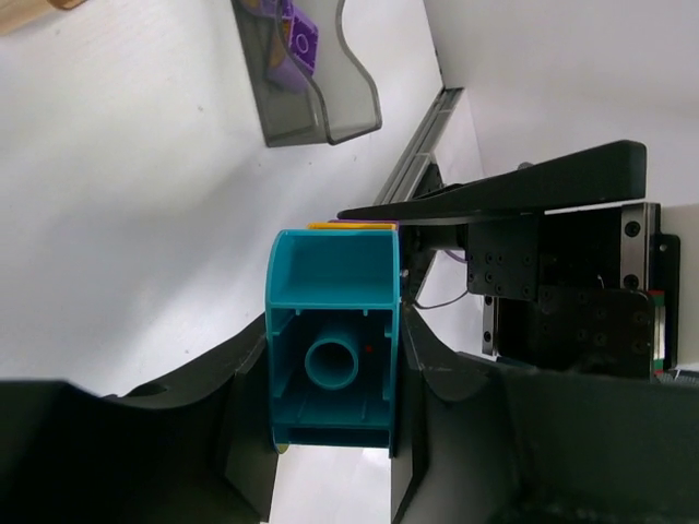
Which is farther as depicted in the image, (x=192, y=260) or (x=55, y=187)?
(x=192, y=260)

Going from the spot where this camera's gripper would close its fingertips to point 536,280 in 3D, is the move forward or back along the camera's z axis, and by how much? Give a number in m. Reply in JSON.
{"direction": "forward", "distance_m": 0.047}

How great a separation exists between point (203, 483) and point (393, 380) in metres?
0.053

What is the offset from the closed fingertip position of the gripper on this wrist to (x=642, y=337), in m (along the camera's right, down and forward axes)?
(0.111, 0.009, 0.003)

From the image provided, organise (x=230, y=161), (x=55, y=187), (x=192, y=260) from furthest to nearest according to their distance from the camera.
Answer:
(x=230, y=161)
(x=192, y=260)
(x=55, y=187)

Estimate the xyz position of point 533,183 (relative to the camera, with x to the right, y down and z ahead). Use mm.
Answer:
(73, -32, 169)

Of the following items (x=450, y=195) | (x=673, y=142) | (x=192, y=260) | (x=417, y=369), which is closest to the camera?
(x=417, y=369)

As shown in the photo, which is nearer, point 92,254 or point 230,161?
point 92,254

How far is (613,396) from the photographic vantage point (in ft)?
0.110

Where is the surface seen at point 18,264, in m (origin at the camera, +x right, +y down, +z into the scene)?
(-0.157, -0.001, 0.201)

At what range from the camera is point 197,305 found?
0.948ft

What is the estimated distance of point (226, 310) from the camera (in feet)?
1.023

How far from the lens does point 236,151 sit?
1.022ft

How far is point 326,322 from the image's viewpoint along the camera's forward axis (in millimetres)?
126

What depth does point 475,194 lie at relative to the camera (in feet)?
0.593

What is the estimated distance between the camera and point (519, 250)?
0.674 ft

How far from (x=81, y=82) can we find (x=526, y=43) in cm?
61.1

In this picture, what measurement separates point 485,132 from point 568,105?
0.138m

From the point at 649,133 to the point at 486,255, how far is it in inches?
23.54

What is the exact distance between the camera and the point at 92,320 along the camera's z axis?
0.231 metres

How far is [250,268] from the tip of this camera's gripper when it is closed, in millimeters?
194

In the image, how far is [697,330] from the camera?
0.488 feet

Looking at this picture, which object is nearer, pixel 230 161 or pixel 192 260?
pixel 192 260

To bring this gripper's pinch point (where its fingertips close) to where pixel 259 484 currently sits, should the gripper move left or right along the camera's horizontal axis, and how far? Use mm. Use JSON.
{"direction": "left", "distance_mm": 17}

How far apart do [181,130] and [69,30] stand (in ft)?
0.246

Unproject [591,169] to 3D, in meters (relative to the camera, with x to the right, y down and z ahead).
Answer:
(0.088, -0.035, 0.155)

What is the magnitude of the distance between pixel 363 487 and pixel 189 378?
474mm
